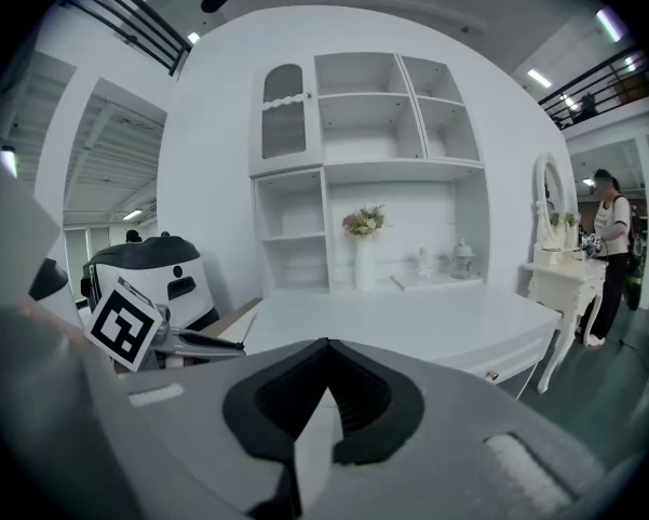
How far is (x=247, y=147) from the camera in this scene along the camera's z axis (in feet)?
2.603

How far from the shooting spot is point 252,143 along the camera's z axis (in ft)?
1.785

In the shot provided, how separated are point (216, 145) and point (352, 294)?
1198mm

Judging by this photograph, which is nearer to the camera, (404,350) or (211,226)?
(404,350)

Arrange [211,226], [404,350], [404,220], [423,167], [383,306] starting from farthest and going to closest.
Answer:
[211,226] → [404,220] → [423,167] → [383,306] → [404,350]

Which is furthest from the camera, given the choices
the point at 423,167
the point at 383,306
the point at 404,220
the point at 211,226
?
the point at 211,226

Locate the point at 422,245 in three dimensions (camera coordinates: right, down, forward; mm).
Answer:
(506, -74, 765)

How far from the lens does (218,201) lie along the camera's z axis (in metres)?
0.873

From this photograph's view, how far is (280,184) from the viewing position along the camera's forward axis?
2.151 ft

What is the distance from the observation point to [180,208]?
3.047 feet

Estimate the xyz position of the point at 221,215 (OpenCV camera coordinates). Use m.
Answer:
(-0.622, -0.269, 0.885)

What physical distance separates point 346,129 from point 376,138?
6.46 inches

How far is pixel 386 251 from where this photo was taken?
794 millimetres

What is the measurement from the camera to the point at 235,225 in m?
0.881

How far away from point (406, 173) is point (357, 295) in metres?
0.567

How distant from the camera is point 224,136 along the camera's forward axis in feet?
2.617

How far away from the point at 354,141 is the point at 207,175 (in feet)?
2.994

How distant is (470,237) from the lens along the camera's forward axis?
618 millimetres

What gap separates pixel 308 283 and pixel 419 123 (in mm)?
850

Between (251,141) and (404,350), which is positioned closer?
(404,350)

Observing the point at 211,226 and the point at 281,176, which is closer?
the point at 281,176

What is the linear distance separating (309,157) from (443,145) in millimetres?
743

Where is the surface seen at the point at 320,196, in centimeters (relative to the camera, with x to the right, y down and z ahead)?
(-2.2, -31.9, 78.8)
